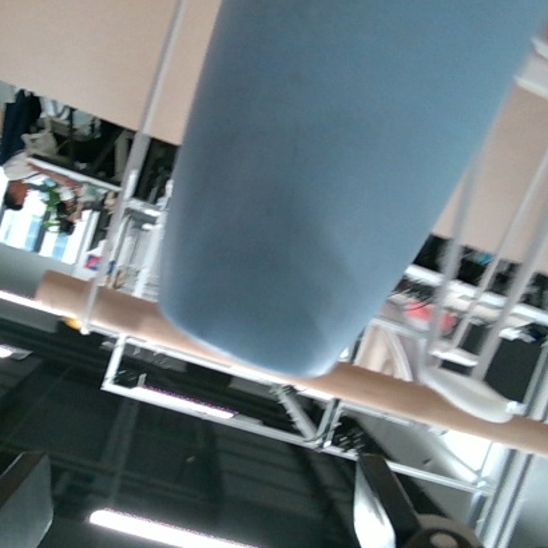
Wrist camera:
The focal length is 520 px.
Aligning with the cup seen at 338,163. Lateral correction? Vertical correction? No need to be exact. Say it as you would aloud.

right by four centimetres, then up by ten centimetres

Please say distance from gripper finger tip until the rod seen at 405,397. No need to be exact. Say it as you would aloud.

eight centimetres

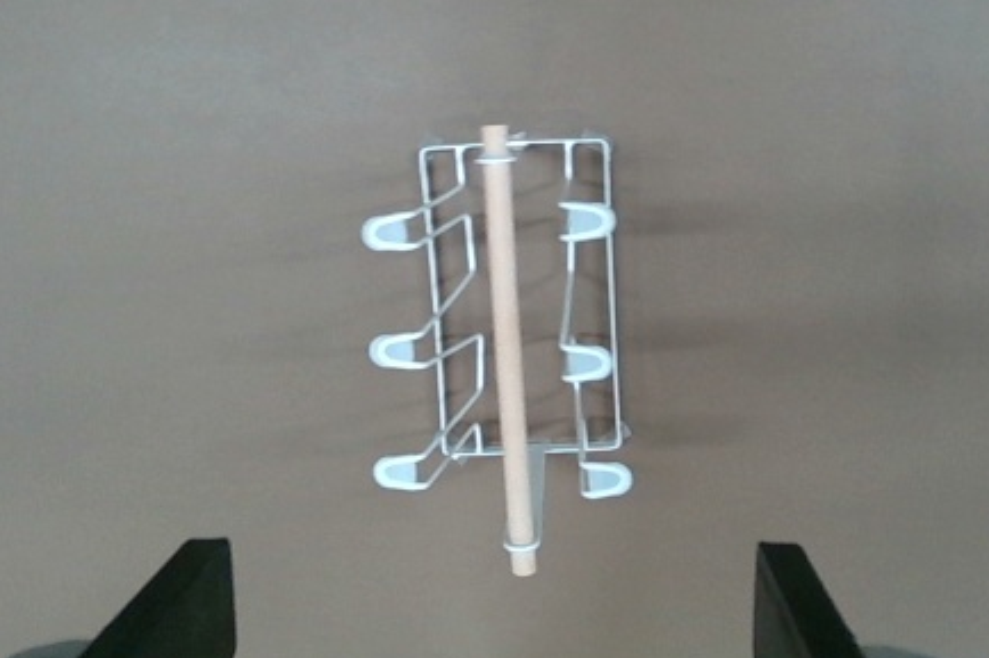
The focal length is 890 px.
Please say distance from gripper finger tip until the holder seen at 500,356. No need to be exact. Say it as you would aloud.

thirty-one centimetres

